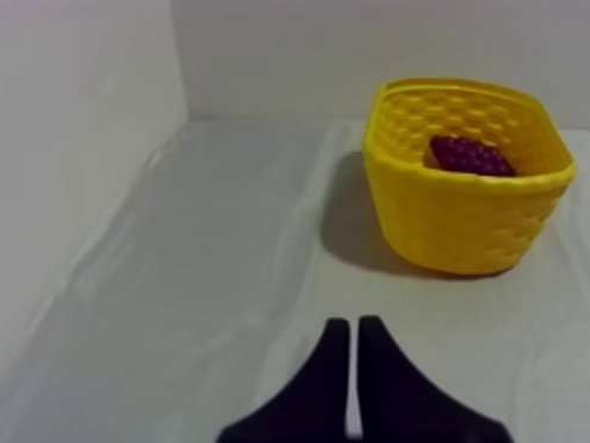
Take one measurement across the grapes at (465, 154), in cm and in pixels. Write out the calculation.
True span ≈ 9.6 cm
Opposite edges: (427, 150), (508, 160)
Span in pixels = √((508 − 427)² + (160 − 150)²) = 82 px
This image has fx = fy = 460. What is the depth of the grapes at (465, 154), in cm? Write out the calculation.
Distance from the camera = focal length × true span ÷ span in pixels = 460 × 9.6 ÷ 82 = 53.9 cm
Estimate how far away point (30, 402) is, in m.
0.296
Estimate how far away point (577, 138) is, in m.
0.597
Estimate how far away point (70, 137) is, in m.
0.425
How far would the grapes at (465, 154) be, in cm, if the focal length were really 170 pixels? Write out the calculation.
Distance from the camera = focal length × true span ÷ span in pixels = 170 × 9.6 ÷ 82 = 19.9 cm
